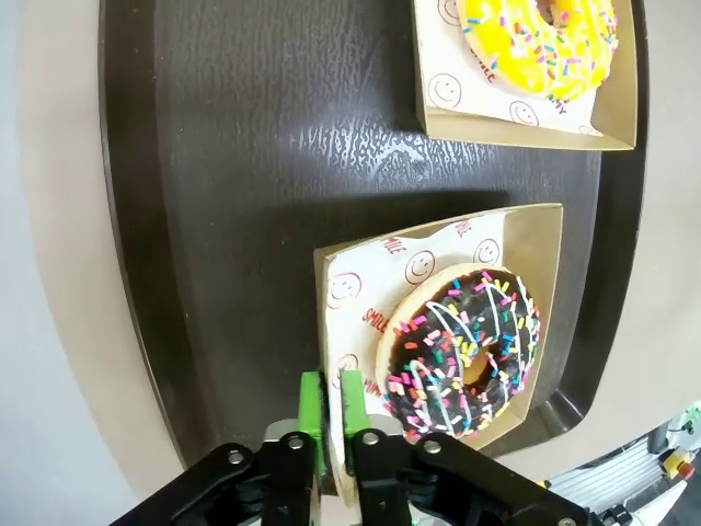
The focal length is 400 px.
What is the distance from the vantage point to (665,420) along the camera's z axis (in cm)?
35.4

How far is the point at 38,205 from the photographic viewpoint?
0.17 meters

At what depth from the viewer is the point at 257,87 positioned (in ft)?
0.55

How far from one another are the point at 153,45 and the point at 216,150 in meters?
0.06

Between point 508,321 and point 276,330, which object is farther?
point 276,330

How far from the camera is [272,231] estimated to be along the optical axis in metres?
0.19

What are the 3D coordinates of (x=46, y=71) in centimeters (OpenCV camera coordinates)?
(-15.3, -10.2, 14.3)

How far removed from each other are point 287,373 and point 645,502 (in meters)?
1.13

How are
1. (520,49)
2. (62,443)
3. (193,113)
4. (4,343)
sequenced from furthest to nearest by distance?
(62,443), (4,343), (193,113), (520,49)

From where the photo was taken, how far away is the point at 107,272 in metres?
0.19

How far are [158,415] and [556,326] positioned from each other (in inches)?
10.72

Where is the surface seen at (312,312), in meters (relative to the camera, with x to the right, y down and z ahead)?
(-0.017, 0.023, 0.211)

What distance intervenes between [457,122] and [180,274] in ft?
0.51

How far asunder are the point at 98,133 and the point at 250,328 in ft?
0.43

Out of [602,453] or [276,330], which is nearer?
[276,330]

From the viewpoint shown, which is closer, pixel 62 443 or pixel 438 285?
pixel 438 285

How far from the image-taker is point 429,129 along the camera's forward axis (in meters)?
0.16

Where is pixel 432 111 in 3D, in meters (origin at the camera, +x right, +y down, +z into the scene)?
(0.042, -0.076, 0.175)

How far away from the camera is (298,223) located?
0.19 meters

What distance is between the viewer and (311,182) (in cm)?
18.6

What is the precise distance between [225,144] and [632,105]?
0.22 m

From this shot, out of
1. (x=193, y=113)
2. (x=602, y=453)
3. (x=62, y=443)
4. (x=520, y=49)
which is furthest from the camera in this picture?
(x=602, y=453)

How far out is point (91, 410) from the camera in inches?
8.39
